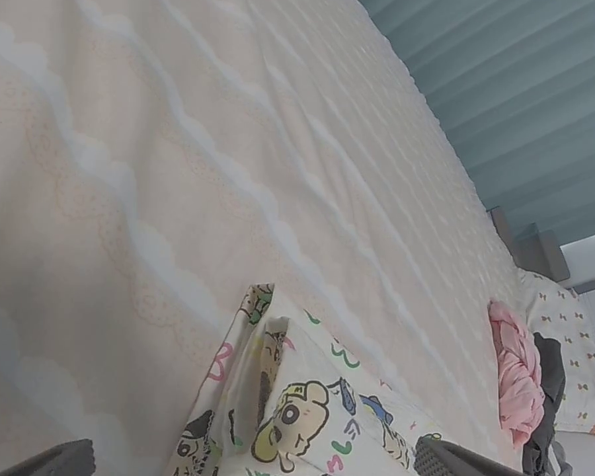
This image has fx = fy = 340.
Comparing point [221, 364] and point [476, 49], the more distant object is point [476, 49].
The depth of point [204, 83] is 0.217 metres.
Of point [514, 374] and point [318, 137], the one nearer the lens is point [318, 137].
